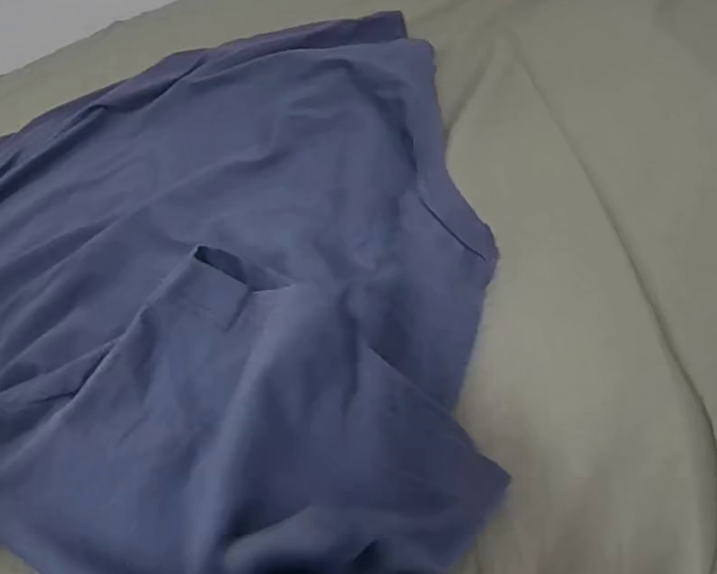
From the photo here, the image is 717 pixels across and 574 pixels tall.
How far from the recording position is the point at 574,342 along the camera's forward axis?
19.1 centimetres

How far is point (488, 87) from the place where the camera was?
0.35 m

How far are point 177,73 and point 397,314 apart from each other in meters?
0.34

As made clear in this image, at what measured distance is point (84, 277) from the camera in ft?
0.84

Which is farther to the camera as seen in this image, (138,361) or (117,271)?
(117,271)

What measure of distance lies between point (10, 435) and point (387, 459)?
0.17m

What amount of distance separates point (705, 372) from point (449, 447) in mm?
111

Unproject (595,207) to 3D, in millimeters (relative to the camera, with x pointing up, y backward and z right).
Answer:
(43, -244, 121)

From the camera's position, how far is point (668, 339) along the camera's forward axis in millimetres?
186

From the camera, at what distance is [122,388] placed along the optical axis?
0.642 feet

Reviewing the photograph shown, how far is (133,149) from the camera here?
1.197ft

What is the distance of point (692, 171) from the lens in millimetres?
256

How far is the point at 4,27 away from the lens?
969 mm

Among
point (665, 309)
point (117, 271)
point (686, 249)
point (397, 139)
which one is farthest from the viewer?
point (397, 139)

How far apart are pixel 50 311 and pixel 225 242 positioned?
0.346 feet

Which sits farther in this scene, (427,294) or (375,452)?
(427,294)

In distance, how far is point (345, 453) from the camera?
0.16 metres

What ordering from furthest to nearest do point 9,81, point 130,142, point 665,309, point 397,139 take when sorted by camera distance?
point 9,81, point 130,142, point 397,139, point 665,309

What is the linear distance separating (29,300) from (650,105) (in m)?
0.42

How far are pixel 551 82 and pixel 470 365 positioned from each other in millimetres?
258

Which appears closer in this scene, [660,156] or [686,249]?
[686,249]

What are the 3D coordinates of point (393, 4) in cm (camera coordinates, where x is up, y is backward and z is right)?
(32.6, -53.7, 4.2)

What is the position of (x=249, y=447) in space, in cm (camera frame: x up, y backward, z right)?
(-5.2, -15.7, -3.6)
